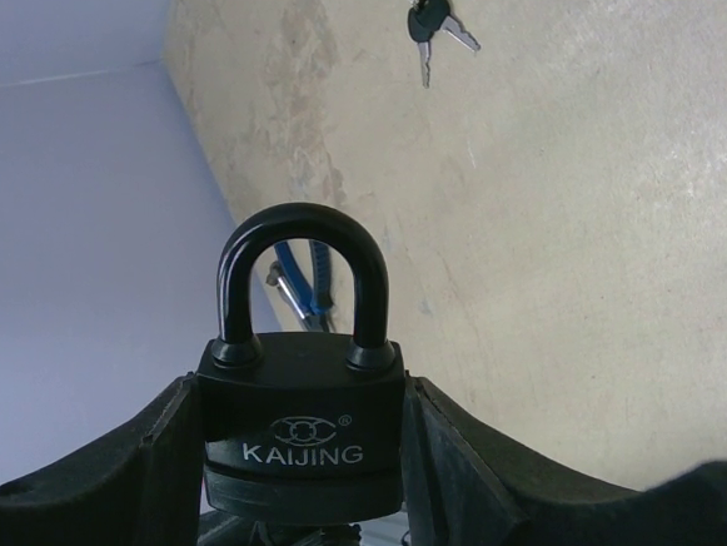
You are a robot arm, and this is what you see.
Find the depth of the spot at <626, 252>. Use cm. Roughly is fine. 32 cm.
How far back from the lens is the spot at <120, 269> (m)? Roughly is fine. 0.74 m.
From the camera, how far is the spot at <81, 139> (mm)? 769 mm.
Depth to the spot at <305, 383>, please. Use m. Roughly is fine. 0.13 m.
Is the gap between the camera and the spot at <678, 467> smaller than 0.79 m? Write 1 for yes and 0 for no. 1
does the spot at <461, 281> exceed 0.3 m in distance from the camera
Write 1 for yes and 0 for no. 1
